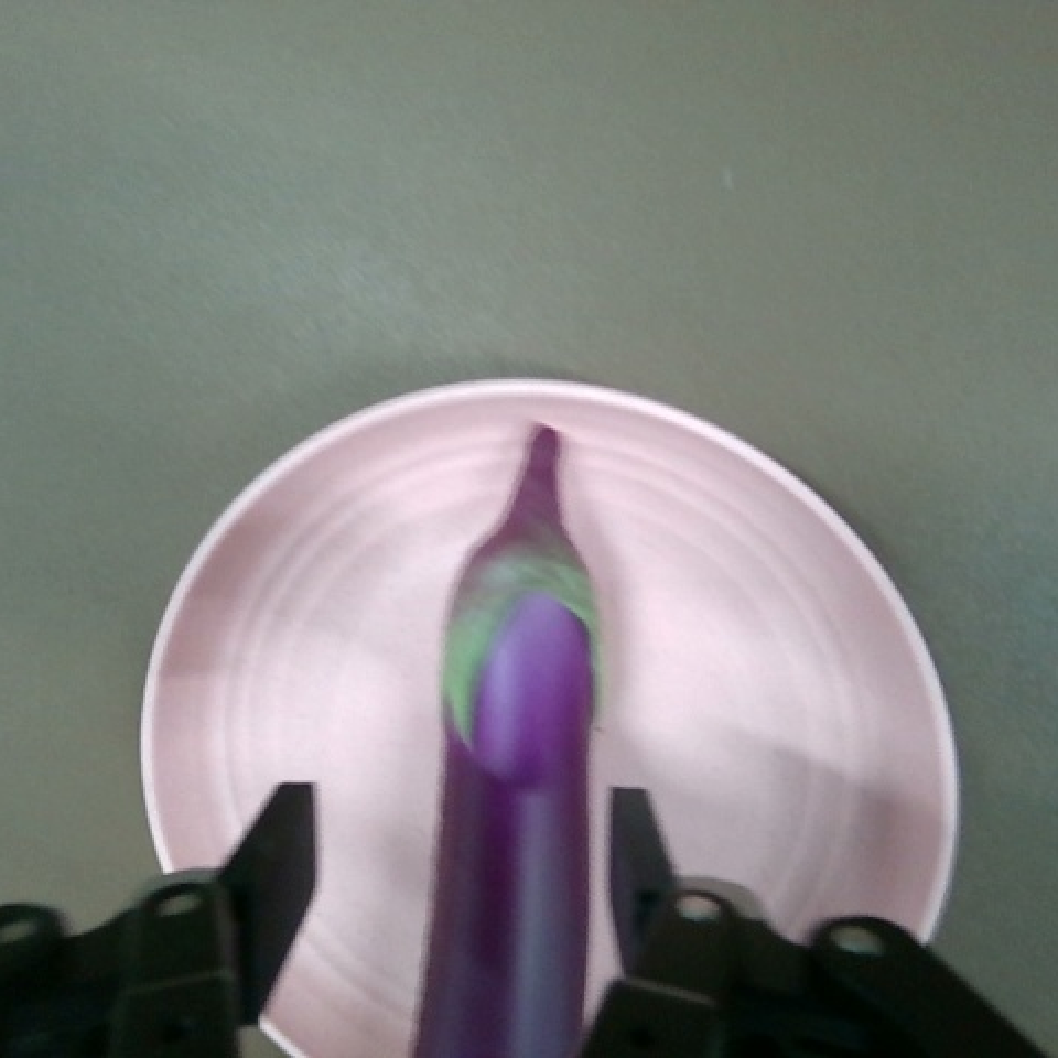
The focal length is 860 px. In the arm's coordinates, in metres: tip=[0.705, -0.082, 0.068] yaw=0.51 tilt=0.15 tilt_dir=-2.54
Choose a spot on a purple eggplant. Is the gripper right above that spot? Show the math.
Purple eggplant: at (503, 968)
Where the gripper would land: (473, 831)
Offset right in the picture ≈ 0.007 m
Offset up in the picture ≈ -0.027 m
Picture right, in the arm's axes = (cos(yaw), sin(yaw)) = (cos(0.51), sin(0.51)) = (0.873, 0.488)
Picture up, in the arm's axes = (-sin(yaw), cos(yaw)) = (-0.488, 0.873)
Move = offset right × picture right + offset up × picture up = 0.007 × (0.873, 0.488) + (-0.027) × (-0.488, 0.873) = (0.019, -0.020) m
Target = tip + move = (0.705, -0.082) + (0.019, -0.020) = (0.724, -0.102) m
Length of the move = √(0.019² + (-0.020)²) = 0.028 m
Lined up (within 0.02 m)? 0.028 ≥ 0.02, so no
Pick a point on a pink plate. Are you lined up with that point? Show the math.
Pink plate: at (774, 699)
Where the gripper would land: (473, 831)
Offset right in the picture ≈ 0.067 m
Offset up in the picture ≈ 0.017 m
Picture right, in the arm's axes = (cos(yaw), sin(yaw)) = (cos(0.51), sin(0.51)) = (0.873, 0.488)
Picture up, in the arm's axes = (-sin(yaw), cos(yaw)) = (-0.488, 0.873)
Move = offset right × picture right + offset up × picture up = 0.067 × (0.873, 0.488) + 0.017 × (-0.488, 0.873) = (0.050, 0.048) m
Target = tip + move = (0.705, -0.082) + (0.050, 0.048) = (0.755, -0.034) m
Length of the move = √(0.050² + 0.048²) = 0.069 m
Lined up (within 0.02 m)? 0.069 ≥ 0.02, so no
